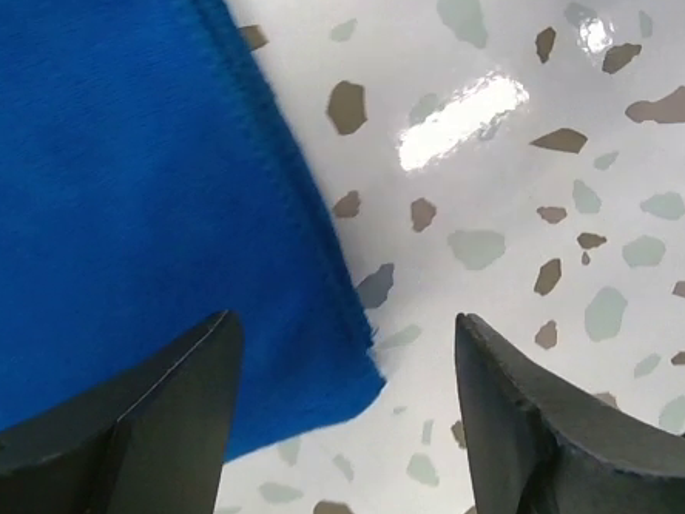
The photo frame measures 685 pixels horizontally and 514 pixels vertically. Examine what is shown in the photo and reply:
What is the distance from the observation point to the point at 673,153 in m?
0.193

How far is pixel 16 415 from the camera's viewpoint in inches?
7.96

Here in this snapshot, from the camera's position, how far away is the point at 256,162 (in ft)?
0.572

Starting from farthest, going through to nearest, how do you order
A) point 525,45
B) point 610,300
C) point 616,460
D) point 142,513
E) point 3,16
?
point 610,300 → point 525,45 → point 3,16 → point 142,513 → point 616,460

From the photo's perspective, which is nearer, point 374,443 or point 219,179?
point 219,179

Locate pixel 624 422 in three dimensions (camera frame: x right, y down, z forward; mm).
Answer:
(39, 23, 81)

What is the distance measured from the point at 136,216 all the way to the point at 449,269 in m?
0.101

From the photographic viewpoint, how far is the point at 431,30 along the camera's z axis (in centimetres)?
17.5

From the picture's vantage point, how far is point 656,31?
0.583 ft

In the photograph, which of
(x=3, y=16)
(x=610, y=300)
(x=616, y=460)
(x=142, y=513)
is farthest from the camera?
(x=610, y=300)

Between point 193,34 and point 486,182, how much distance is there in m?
0.099

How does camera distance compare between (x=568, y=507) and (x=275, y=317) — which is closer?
(x=568, y=507)

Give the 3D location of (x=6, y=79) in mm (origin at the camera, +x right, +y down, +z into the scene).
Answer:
(-90, -48, 163)

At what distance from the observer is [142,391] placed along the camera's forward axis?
0.097 m

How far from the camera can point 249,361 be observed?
0.199 meters

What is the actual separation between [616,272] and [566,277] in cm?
1.8

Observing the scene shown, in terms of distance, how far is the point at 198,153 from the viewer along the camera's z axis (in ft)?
0.564

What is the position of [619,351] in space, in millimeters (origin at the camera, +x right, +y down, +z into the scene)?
(103, 35, 219)

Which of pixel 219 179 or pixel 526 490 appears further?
pixel 219 179

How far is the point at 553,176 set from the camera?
0.634 feet

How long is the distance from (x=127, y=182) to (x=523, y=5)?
0.128 metres

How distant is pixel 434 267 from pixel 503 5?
0.086 m

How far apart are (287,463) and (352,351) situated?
0.183ft
